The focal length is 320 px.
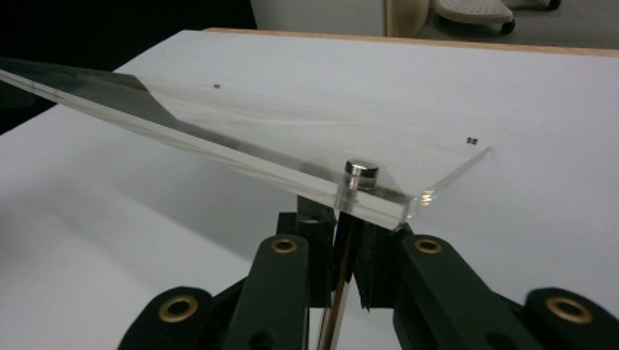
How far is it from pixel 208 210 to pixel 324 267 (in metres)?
0.206

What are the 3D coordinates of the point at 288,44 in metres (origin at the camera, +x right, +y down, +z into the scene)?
(-0.031, -0.198, 0.481)

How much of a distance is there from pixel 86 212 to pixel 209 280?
162 millimetres

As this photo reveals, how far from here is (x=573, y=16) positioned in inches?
58.96

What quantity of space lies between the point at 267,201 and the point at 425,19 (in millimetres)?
1842

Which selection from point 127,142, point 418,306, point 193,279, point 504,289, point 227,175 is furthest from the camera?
point 127,142

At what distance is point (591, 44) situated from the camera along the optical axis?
1.314 metres

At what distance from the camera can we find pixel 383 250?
0.077 metres

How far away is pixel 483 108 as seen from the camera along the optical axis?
0.291m

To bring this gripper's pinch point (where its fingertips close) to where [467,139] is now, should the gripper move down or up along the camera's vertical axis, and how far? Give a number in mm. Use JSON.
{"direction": "up", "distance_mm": 37}

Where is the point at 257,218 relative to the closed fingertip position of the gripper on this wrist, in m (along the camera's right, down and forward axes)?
(-0.049, 0.028, 0.137)

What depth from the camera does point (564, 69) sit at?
311 millimetres

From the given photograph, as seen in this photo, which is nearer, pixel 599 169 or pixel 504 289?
pixel 504 289

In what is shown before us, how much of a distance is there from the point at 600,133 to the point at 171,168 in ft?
1.221

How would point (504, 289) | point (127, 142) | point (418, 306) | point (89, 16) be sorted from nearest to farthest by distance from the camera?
point (418, 306)
point (504, 289)
point (127, 142)
point (89, 16)

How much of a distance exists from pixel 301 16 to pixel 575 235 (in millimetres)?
1442

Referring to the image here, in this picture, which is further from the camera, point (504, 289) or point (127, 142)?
point (127, 142)

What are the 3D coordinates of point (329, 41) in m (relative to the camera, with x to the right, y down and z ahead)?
(0.029, -0.194, 0.461)

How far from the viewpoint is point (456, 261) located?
0.067 m

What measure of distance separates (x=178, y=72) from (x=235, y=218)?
333mm

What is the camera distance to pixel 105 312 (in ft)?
0.705

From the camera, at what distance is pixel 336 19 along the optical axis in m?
1.395

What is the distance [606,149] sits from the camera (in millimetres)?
233

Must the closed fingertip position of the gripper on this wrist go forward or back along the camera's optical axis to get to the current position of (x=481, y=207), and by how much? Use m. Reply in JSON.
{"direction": "forward", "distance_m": 0.105}

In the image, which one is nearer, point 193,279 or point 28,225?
point 193,279

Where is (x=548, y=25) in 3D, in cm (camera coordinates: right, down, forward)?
(112.6, -70.3, 148.2)

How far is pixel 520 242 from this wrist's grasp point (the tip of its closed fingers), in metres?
0.152
